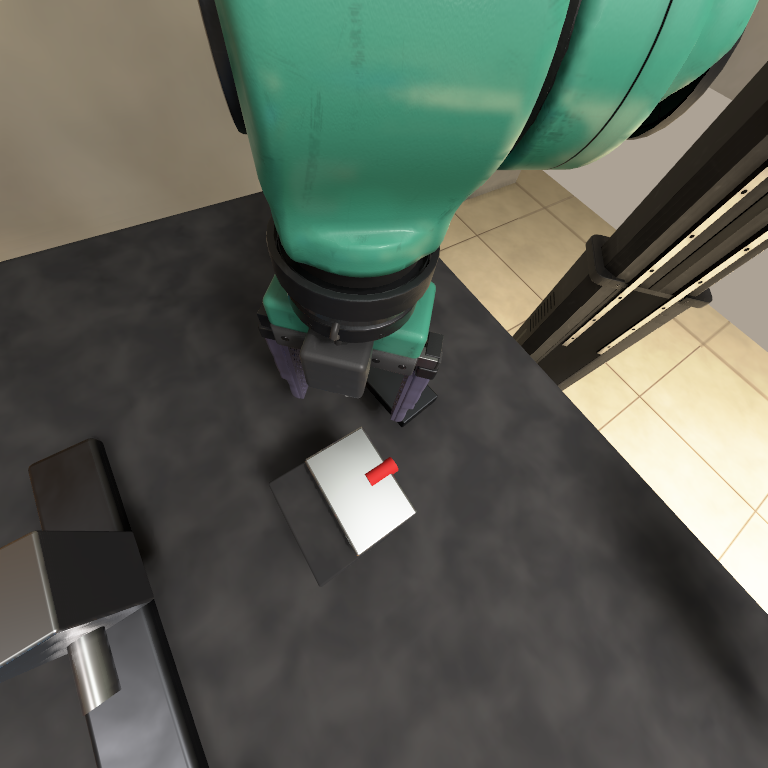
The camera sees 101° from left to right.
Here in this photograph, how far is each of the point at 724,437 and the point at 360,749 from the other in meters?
1.983

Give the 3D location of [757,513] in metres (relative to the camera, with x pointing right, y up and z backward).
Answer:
(1.539, -0.534, -1.284)

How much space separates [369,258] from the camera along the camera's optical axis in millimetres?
100

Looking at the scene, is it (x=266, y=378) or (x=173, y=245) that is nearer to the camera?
(x=266, y=378)

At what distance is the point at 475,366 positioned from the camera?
36.6 centimetres

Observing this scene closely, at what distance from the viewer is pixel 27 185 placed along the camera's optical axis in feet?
2.804

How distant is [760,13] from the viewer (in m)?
2.837

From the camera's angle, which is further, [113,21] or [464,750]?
[113,21]

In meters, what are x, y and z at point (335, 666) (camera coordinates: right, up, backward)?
(-0.037, -0.214, -0.236)

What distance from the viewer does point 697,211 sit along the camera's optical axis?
1.286 ft

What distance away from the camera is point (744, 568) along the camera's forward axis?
3.881 feet

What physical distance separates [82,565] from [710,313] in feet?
8.620

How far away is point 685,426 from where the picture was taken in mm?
1427

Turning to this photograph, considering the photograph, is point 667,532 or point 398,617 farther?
point 667,532

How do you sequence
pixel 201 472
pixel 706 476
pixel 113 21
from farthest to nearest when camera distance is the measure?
pixel 706 476
pixel 113 21
pixel 201 472

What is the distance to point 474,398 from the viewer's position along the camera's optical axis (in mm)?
348

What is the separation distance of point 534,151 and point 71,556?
0.270 m

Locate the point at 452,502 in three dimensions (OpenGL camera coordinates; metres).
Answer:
(0.065, -0.113, -0.297)

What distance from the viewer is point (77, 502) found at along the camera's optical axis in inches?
9.91

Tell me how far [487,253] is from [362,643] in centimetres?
190.4

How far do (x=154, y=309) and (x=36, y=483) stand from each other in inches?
7.60

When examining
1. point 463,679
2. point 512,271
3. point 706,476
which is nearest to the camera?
point 463,679
